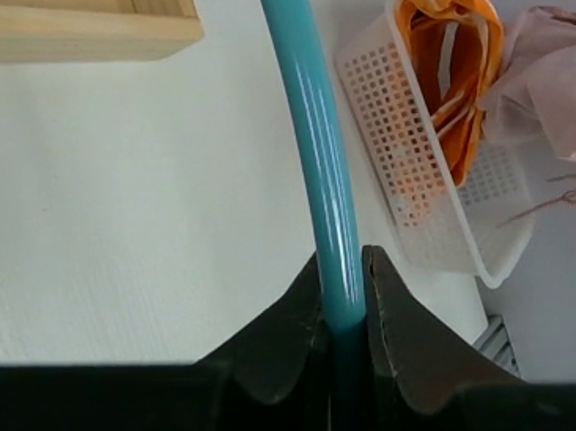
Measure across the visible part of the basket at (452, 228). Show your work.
True size: about 32.2 cm
Edges: (387, 6), (491, 286)
Apparent size = sqrt((491 - 387)^2 + (286 - 6)^2) = 299 px
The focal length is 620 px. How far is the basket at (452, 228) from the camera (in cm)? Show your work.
Distance = focal length * true size / apparent size = 620 * 32.2 / 299 = 66.8 cm
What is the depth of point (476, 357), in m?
0.08
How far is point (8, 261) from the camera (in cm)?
35.3
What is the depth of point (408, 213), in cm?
72.0
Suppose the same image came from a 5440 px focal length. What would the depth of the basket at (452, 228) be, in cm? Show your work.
Distance = focal length * true size / apparent size = 5440 * 32.2 / 299 = 585.8 cm
